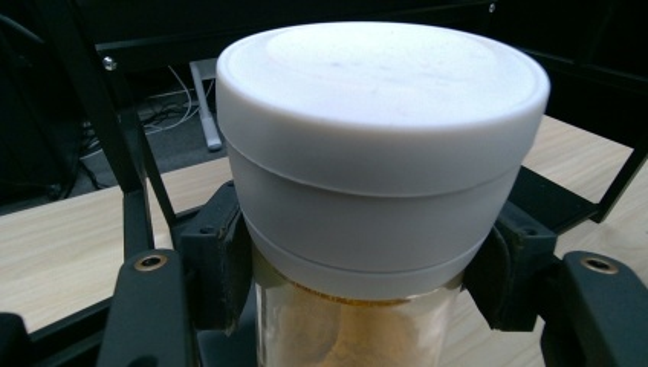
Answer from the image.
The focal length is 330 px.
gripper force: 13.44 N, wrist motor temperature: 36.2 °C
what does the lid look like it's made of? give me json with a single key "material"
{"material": "plastic"}

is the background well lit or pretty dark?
mostly dark, especially up top

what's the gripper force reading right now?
13.44 N

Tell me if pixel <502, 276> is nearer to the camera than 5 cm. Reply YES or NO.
NO

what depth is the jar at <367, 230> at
approx. 5.6 cm

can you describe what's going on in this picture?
a black two-fingered gripper is holding a clear container with a white lid and something orange-brown inside. behind it there's a pale wooden surface and a black metal frame, with some cables on the floor further back.

